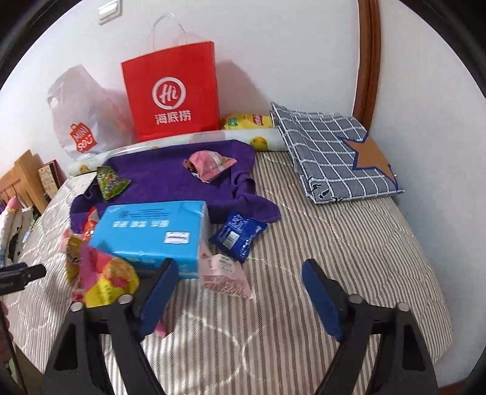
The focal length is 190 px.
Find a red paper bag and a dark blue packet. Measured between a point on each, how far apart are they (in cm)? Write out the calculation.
Red paper bag: pixel (173, 91), depth ≈ 35.4 cm
Dark blue packet: pixel (237, 234), depth ≈ 24.2 cm
Gap across the image ≈ 34.7 cm
Depth gap = 35.4 - 24.2 = 11.2 cm
Total distance = √(gap across the image² + depth gap²) = √(34.7² + 11.2²) = 36.5 cm
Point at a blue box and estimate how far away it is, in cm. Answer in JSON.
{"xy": [152, 231], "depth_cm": 19.2}
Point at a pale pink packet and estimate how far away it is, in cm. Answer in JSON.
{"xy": [225, 273], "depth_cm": 17.9}
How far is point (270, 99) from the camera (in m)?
0.49
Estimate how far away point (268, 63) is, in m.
0.41
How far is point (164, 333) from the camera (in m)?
0.16
